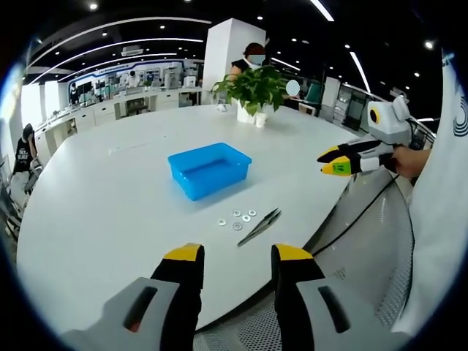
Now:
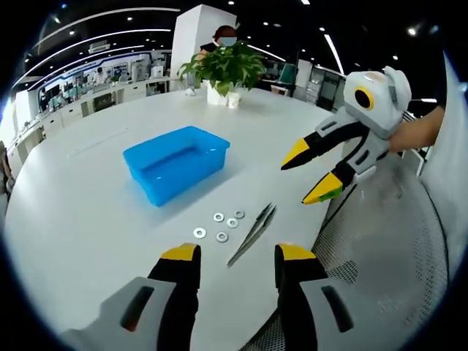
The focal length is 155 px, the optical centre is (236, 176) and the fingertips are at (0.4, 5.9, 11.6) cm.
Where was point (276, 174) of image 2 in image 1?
[287, 187]
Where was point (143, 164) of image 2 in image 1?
[184, 168]
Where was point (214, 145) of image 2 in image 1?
[240, 160]
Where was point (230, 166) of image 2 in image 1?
[251, 178]
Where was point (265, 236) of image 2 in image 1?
[269, 230]
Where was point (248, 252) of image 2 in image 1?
[254, 239]
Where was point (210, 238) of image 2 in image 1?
[228, 226]
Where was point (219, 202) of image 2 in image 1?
[239, 203]
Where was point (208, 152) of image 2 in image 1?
[235, 165]
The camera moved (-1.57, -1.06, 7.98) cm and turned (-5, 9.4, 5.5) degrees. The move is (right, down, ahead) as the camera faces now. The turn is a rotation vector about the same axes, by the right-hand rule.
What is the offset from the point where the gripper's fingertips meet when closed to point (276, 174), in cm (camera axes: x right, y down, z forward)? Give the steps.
In image 1: (287, 187)
Lens distortion: too large to triangulate
Estimated depth ≈ 30.7 cm
Right of the camera = (x − centre x) × depth ÷ focal length = (276 − 236) × 30.7 ÷ 155 = 7.9 cm
Down from the camera = (y − centre y) × depth ÷ focal length = (174 − 176) × 30.7 ÷ 155 = -0.4 cm
From the fingertips = (right, down, depth) − fingertips = (7.9, -0.4, 30.7) − (0.4, 5.9, 11.6) = (7.5, -6.3, 19.1) cm
Would the fingertips close on that exact spot? no
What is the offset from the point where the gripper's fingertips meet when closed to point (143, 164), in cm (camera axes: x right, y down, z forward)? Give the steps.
In image 1: (184, 168)
Lens distortion: too large to triangulate
Estimated depth ≈ 25.9 cm
Right of the camera ≈ -17.9 cm
Down from the camera ≈ -2.3 cm
From the fingertips = (right, down, depth) − fingertips = (-17.9, -2.3, 25.9) − (0.4, 5.9, 11.6) = (-18.3, -8.2, 14.3) cm
Would the fingertips close on that exact spot? no
